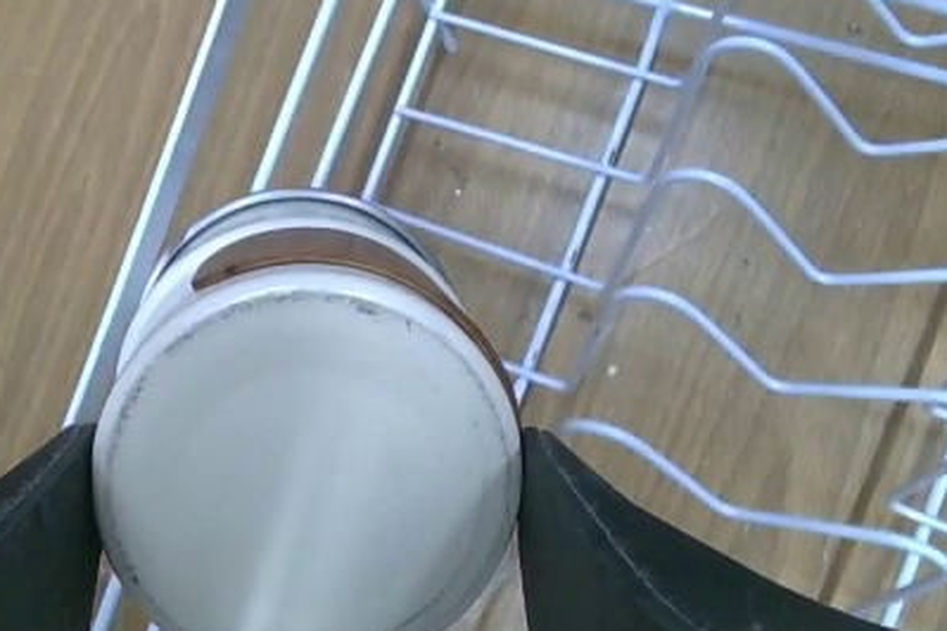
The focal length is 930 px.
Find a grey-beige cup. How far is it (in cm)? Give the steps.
Pixel: (307, 466)
Edges: (115, 381), (517, 502)
Size in pixels = √((517 − 115)² + (502 − 381)²) = 420 px
True size ≈ 6.0 cm
Depth = focal length × true size / size in pixels = 930 × 6.0 / 420 = 13.3 cm
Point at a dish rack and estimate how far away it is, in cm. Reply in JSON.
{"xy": [706, 252], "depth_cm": 27.2}
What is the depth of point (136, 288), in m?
0.187
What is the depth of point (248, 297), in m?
0.126
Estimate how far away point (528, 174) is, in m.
0.285
